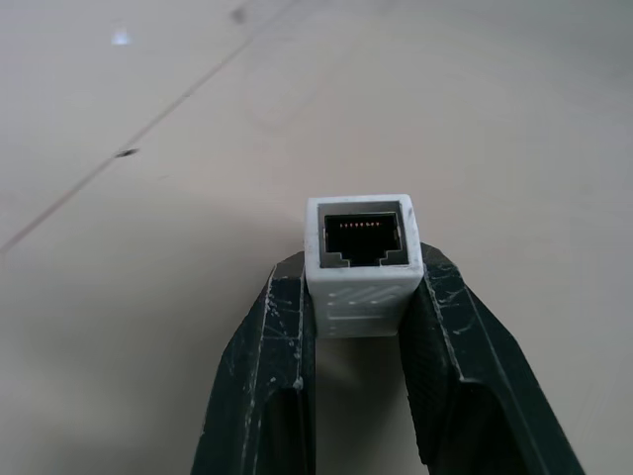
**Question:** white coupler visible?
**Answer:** Yep.

